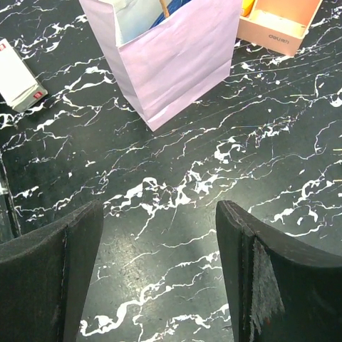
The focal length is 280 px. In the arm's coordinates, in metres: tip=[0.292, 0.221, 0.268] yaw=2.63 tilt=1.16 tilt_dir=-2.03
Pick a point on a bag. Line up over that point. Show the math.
Bag: at (175, 57)
Where the gripper would land: (184, 234)
Error right in the picture: about 0.001 m
Error up in the picture: about 0.163 m
Picture right, in the arm's axes = (cos(yaw), sin(yaw)) = (cos(2.63), sin(2.63)) = (-0.872, 0.490)
Picture up, in the arm's axes = (-sin(yaw), cos(yaw)) = (-0.490, -0.872)
Move = error right * picture right + error up * picture up = 0.001 * (-0.872, 0.490) + 0.163 * (-0.490, -0.872) = (-0.081, -0.142) m
New position = tip + move = (0.292, 0.221) + (-0.081, -0.142) = (0.211, 0.079) m
Distance to move = sqrt((-0.081)^2 + (-0.142)^2) = 0.163 m
Already lined up (within 0.02 m)? 0.163 >= 0.02, so no
